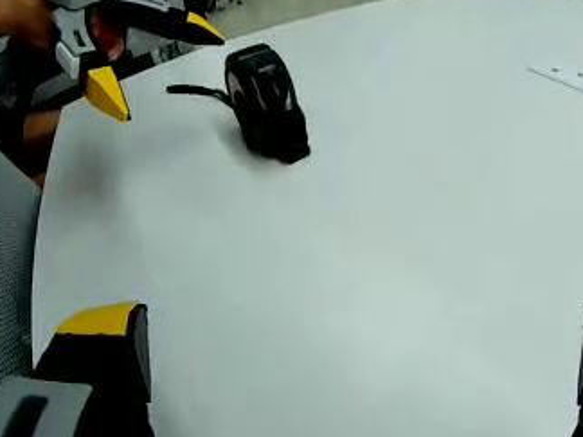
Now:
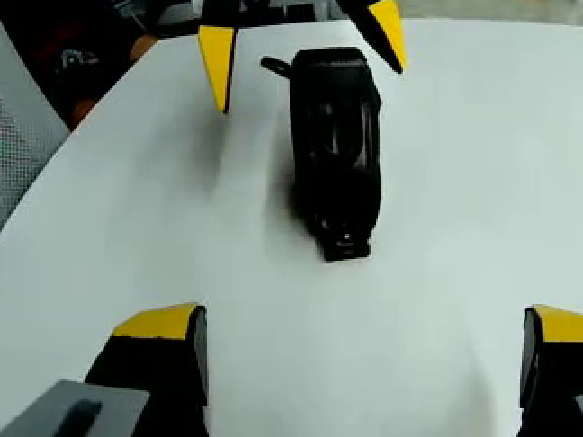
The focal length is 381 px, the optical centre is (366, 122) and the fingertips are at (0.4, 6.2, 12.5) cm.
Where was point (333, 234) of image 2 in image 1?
[287, 147]
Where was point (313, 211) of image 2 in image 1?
[270, 140]
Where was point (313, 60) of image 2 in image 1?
[237, 57]
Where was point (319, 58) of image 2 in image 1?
[240, 55]
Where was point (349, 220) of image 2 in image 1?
[292, 136]
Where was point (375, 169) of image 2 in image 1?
[297, 102]
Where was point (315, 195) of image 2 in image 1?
[269, 128]
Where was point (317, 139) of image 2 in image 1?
[254, 101]
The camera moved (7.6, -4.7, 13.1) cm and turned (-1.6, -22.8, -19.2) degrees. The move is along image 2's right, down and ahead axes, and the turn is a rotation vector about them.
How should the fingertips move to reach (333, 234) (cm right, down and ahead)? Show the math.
Match in image 1: (287, 147)
Lens distortion: small
Corrected for the turn = (287, 147) rotated by (1.6, 22.8, 19.2) degrees = (436, 134)
Parallax in x = 436 - 333 = 103 px
Pixels from centre = 436 - 366 = 70 px
Depth = (focal length * move right - pixels from centre * move ahead) / parallax = (381 * 7.6 - 70 * 13.1) / 103 = (2895.6 - 917) / 103 = 1978.6 / 103 = 19.2 cm
Right of the camera: about -1.7 cm
Down from the camera: about 5.8 cm
From the fingertips = (right, down, depth) - fingertips = (-1.7, 5.8, 19.2) - (0.4, 6.2, 12.5) = (-2.1, -0.4, 6.7) cm
If I closed now, would that point be between the fingertips? no
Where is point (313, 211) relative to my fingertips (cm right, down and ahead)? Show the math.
Match in image 1: (270, 140)
Lens distortion: small
Corrected for the turn = (270, 140) rotated by (1.6, 22.8, 19.2) degrees = (422, 122)
Parallax in x = 422 - 313 = 109 px
Pixels from centre = 422 - 366 = 56 px
Depth = (focal length * move right - pixels from centre * move ahead) / parallax = (381 * 7.6 - 56 * 13.1) / 109 = (2895.6 - 733.6) / 109 = 2162 / 109 = 19.8 cm
Right of the camera = (x - centre x) * depth / focal length = (313 - 366) * 19.8 / 381 = -2.8 cm
Down from the camera = (y - centre y) * depth / focal length = (211 - 122) * 19.8 / 381 = 4.6 cm
From the fingertips = (right, down, depth) - fingertips = (-2.8, 4.6, 19.8) - (0.4, 6.2, 12.5) = (-3.2, -1.6, 7.3) cm
If I closed now, would that point be between the fingertips? no
